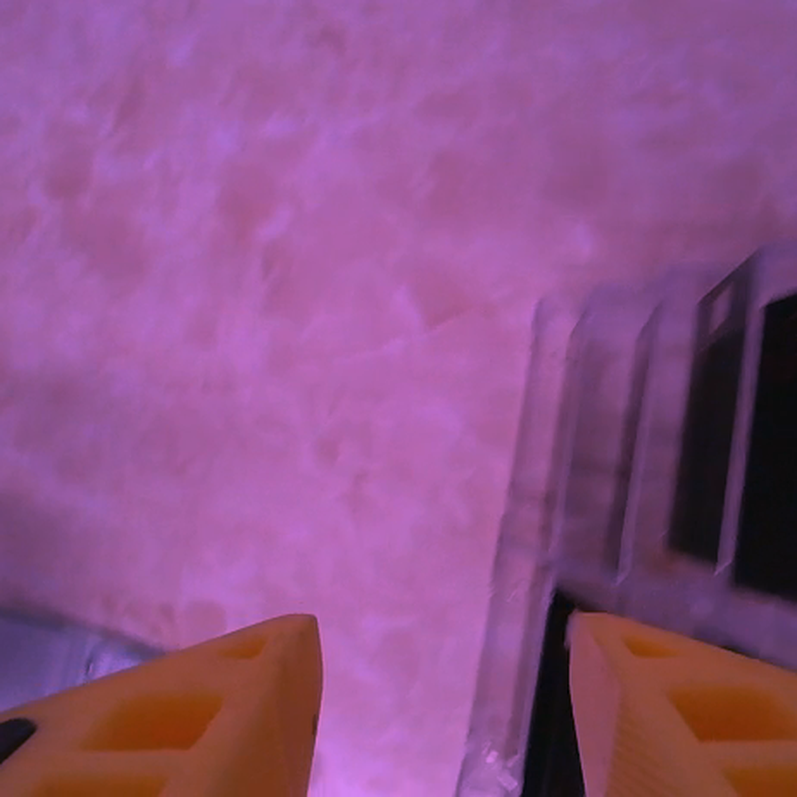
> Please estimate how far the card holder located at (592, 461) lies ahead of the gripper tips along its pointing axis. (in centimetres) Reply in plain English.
About 17.1 centimetres, forward only.
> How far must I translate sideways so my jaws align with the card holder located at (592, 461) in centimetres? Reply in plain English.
Estimate: 6.2 centimetres to the right.
